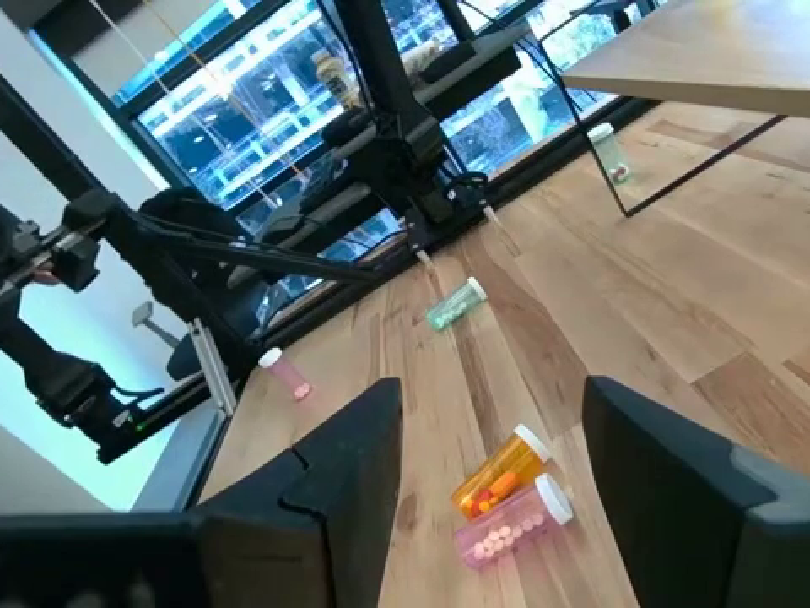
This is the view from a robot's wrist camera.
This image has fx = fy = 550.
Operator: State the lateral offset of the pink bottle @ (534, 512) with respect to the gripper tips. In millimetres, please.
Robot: right by 36 millimetres
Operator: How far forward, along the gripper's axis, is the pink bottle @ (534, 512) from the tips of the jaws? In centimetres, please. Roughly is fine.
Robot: 15 centimetres
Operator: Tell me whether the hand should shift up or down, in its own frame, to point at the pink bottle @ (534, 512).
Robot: down
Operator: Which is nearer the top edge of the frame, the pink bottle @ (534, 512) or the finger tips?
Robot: the finger tips
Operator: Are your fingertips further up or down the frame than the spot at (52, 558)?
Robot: up
